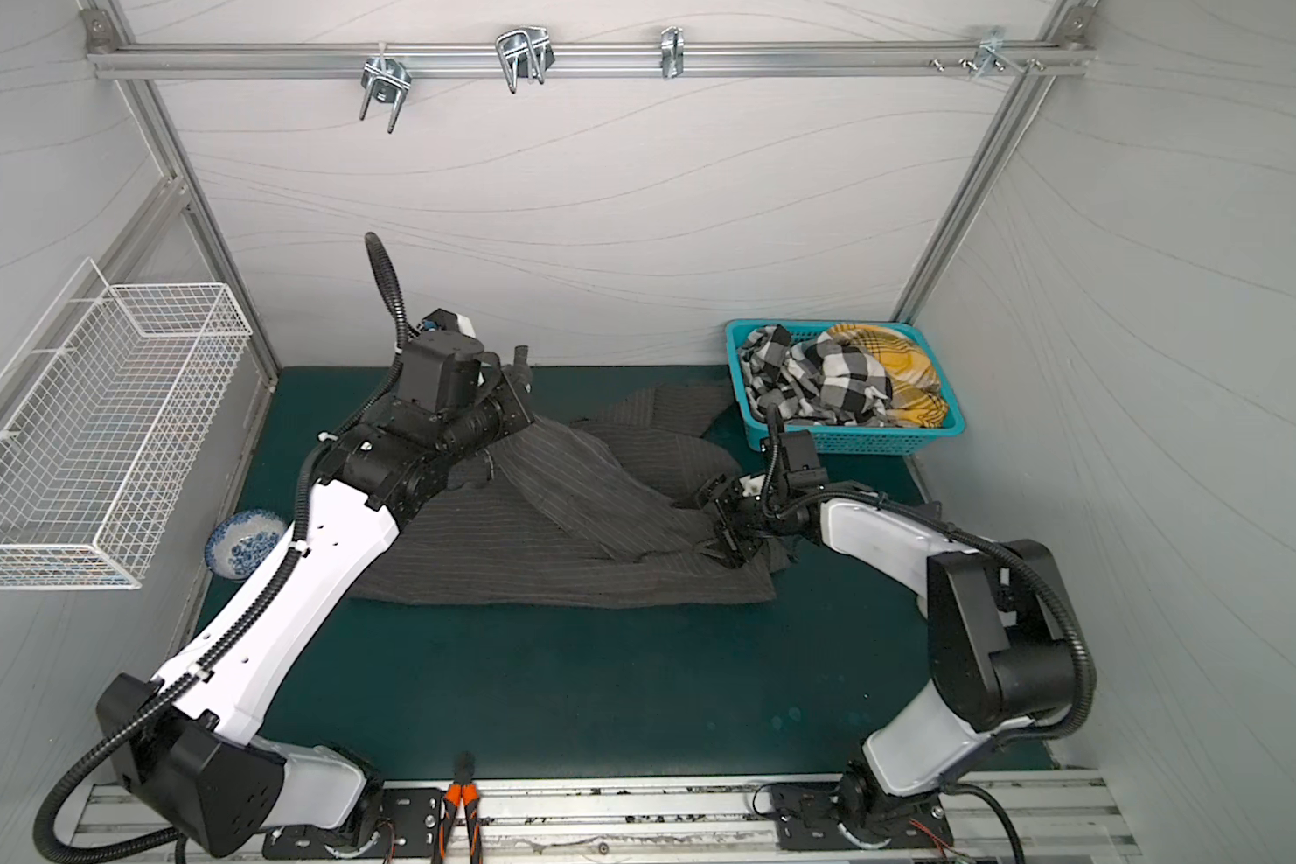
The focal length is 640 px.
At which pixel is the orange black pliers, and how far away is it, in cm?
(463, 793), 76.1 cm
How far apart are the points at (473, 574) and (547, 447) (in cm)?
27.3
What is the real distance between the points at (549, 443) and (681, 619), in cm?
34.4
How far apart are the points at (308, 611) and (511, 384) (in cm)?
29.1
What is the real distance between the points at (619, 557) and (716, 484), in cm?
18.3
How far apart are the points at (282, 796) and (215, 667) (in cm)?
13.1
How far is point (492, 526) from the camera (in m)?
1.013
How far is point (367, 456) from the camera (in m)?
0.506
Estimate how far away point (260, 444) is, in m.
1.128
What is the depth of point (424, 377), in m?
0.534
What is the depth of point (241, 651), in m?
0.422
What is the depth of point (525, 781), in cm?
78.4
